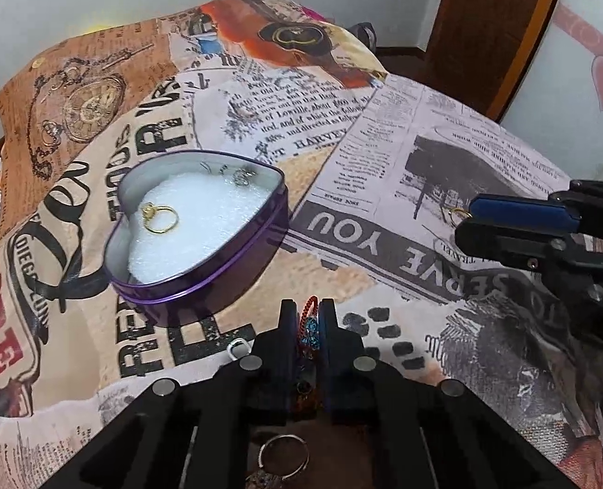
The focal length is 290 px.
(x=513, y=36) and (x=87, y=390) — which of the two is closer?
(x=87, y=390)

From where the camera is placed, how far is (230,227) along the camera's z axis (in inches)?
5.36

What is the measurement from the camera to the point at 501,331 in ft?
0.351

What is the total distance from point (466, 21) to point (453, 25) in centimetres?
11.4

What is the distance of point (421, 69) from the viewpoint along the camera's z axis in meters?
1.584

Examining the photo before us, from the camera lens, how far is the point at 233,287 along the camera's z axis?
5.17 inches

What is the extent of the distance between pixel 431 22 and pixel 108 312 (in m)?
2.292

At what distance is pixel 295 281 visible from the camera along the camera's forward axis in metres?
0.145

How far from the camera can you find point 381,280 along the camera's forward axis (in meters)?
0.141

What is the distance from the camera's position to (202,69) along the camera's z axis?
0.290m

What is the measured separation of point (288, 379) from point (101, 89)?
52.1 centimetres

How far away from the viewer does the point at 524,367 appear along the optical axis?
88 millimetres

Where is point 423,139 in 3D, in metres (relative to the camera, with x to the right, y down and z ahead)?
(0.100, -0.086, 0.208)

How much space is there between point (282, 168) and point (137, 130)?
0.125m

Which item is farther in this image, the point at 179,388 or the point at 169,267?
the point at 169,267

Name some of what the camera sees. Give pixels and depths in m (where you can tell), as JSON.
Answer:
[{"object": "gold ring", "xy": [160, 218]}, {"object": "heart-shaped tin", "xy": [197, 234], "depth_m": 0.135}, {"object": "red beaded bracelet", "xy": [309, 323]}]

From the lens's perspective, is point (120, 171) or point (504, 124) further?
point (504, 124)

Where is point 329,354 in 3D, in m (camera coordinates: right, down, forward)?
(0.009, 0.035, 0.086)
